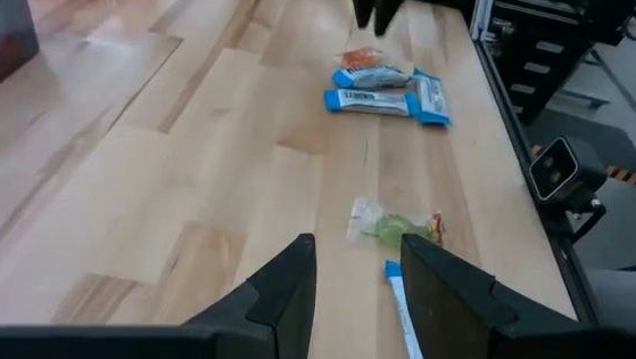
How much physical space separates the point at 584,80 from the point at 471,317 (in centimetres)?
320.0

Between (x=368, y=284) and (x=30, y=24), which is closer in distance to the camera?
(x=368, y=284)

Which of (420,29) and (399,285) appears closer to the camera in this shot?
(399,285)

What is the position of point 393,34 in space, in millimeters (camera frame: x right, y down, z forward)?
(103, -198, 505)

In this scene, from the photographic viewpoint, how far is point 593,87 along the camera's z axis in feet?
8.240

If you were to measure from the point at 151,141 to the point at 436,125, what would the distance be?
26.5 centimetres

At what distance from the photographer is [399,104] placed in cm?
37.1

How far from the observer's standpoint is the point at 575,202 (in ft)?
0.940

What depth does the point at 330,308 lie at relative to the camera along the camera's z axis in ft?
0.733

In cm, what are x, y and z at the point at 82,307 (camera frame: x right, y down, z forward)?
(-12.9, 7.0, 20.2)

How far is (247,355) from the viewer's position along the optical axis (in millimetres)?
44

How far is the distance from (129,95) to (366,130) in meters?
0.217

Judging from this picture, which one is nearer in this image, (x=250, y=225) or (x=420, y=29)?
(x=250, y=225)

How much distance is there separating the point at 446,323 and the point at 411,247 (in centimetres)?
2.4

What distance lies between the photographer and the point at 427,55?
47.8 cm

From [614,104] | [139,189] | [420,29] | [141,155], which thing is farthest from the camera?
[614,104]

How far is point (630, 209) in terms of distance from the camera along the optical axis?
5.582 ft

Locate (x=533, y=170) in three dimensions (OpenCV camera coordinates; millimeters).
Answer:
(190, -8, 319)

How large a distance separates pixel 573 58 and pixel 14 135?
79.0 centimetres

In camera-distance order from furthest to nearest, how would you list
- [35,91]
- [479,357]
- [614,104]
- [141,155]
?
1. [614,104]
2. [35,91]
3. [141,155]
4. [479,357]

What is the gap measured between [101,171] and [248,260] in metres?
0.129

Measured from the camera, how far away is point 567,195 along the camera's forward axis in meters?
0.286

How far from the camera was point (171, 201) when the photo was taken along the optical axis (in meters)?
0.260
